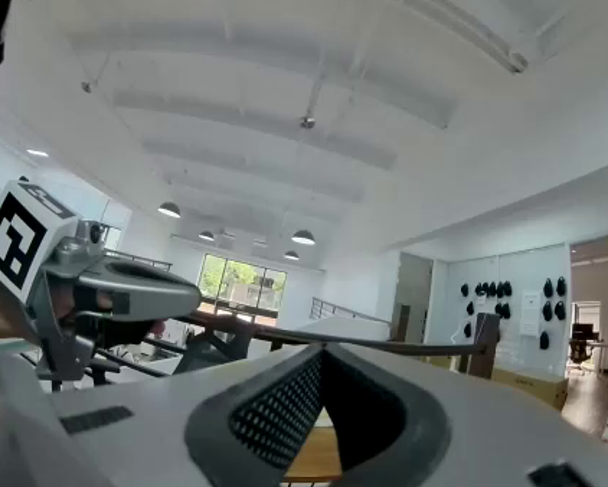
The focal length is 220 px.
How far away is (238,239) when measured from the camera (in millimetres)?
5894

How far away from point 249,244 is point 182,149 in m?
2.893

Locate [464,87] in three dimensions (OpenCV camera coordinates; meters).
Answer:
(1.714, -1.710, 1.652)

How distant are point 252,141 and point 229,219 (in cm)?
296.0

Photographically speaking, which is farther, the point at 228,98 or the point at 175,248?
the point at 175,248

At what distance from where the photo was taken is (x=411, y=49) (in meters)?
1.520

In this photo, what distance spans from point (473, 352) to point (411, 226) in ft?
5.719

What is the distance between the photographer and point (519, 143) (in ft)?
3.768

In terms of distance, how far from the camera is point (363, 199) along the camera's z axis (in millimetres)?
4559

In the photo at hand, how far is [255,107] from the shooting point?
2.913 metres

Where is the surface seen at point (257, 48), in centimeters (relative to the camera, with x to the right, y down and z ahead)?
(-58.0, -215.8, 190.7)

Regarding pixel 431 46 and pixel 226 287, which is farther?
pixel 226 287

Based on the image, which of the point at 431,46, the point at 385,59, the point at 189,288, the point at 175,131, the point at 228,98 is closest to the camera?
the point at 189,288

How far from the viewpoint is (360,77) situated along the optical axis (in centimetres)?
196.5

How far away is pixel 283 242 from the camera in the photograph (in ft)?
19.252

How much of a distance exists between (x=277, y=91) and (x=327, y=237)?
4026 mm

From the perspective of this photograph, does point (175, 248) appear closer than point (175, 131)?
No

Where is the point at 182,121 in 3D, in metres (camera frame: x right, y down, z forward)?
(-2.249, -2.157, 3.390)

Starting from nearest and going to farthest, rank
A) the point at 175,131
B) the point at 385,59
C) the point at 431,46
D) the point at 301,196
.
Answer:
1. the point at 431,46
2. the point at 385,59
3. the point at 175,131
4. the point at 301,196

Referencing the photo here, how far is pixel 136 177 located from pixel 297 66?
4.829 metres

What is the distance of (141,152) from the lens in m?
4.271

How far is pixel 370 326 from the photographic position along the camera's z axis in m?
2.700

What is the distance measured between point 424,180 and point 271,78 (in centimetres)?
239.8
